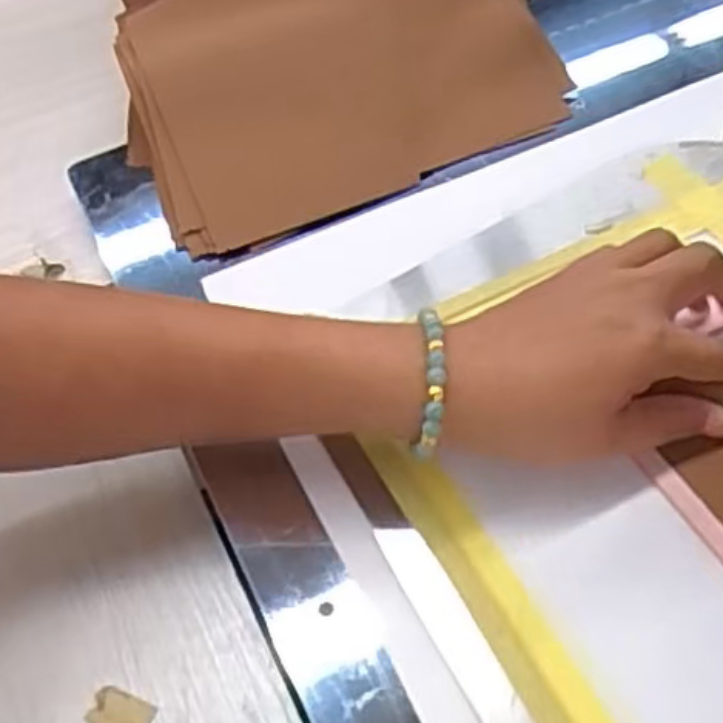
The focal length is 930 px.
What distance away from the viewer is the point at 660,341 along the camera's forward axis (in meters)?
0.373

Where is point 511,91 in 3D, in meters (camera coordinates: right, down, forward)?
(0.091, -0.164, 0.552)

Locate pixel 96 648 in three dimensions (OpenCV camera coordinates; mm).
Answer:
(-108, 115, 395)

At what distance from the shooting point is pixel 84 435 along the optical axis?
0.373 meters

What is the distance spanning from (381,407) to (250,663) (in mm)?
115

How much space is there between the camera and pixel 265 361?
0.367 metres

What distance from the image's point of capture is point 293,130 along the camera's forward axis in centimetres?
52.0

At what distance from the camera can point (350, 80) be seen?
0.529 metres

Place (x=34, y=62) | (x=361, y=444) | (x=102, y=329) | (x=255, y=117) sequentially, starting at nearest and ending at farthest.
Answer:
(x=102, y=329), (x=361, y=444), (x=255, y=117), (x=34, y=62)

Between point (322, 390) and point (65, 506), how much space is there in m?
0.152

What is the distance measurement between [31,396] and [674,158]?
1.168 feet

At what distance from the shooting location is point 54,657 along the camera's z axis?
1.294 feet

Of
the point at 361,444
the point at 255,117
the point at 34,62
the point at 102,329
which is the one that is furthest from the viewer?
the point at 34,62

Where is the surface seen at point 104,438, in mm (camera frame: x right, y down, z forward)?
(-103, 30, 377)

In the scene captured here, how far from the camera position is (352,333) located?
1.235 ft

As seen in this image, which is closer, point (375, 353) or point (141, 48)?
point (375, 353)

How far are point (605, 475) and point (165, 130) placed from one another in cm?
30.9

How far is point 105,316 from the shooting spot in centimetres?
36.6

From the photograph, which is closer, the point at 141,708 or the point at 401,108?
the point at 141,708

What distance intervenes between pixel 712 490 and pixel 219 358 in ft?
0.672

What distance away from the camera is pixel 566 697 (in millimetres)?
341

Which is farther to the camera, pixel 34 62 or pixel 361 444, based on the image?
pixel 34 62

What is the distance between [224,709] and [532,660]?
11.9 cm
